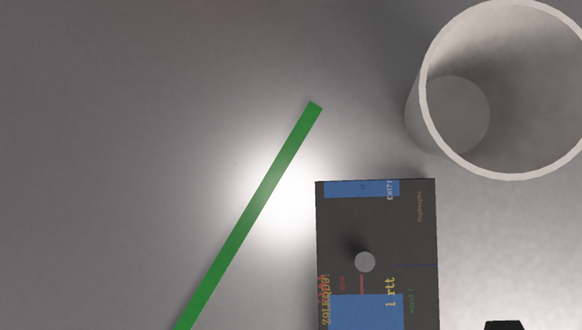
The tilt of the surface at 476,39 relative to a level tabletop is 83 degrees.
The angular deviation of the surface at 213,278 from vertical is 90 degrees.
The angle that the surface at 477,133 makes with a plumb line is 90 degrees.
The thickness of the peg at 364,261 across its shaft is 1.2 cm.
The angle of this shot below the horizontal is 87 degrees.
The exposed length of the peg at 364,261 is 1.3 cm.
